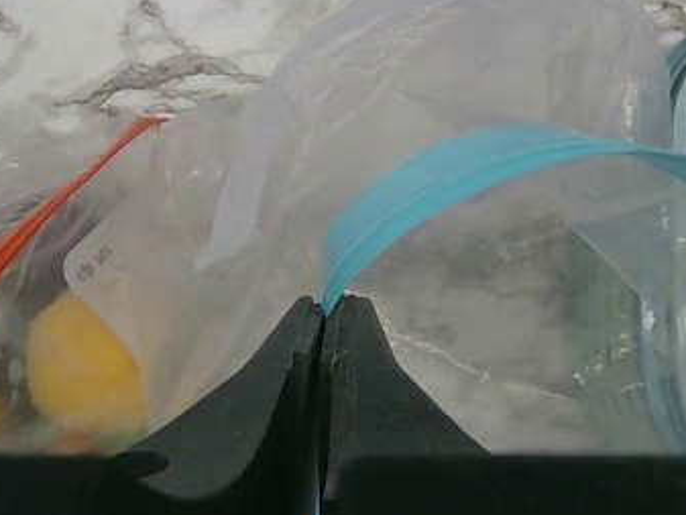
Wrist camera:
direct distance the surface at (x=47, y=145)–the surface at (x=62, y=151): 13 millimetres.
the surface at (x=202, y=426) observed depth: 87 millimetres.
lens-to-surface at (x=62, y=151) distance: 441 millimetres.
